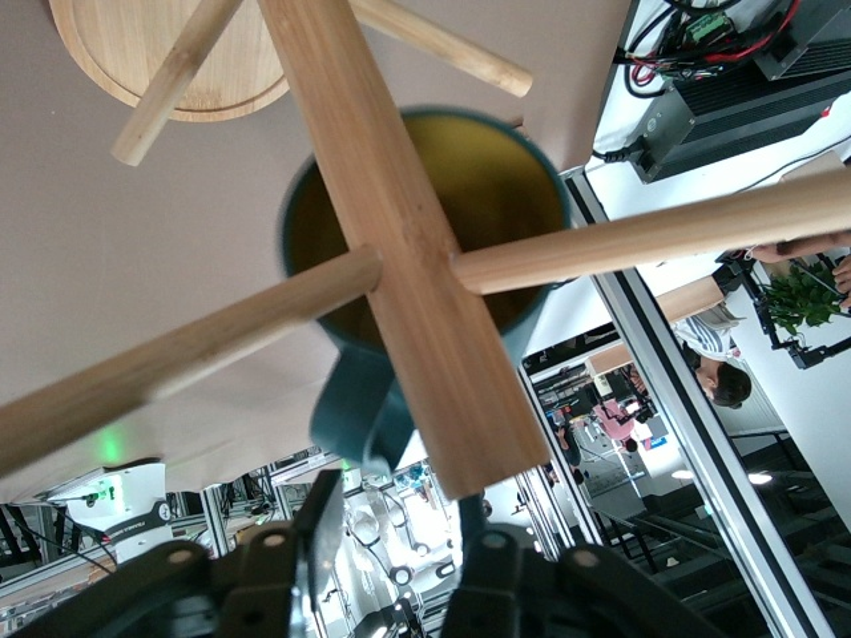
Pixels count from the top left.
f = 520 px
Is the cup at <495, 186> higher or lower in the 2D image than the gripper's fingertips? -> higher
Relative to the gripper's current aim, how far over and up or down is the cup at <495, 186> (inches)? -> 1.2 in right and 4.1 in up
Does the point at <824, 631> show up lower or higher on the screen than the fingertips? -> lower
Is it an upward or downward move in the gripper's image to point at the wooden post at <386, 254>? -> up
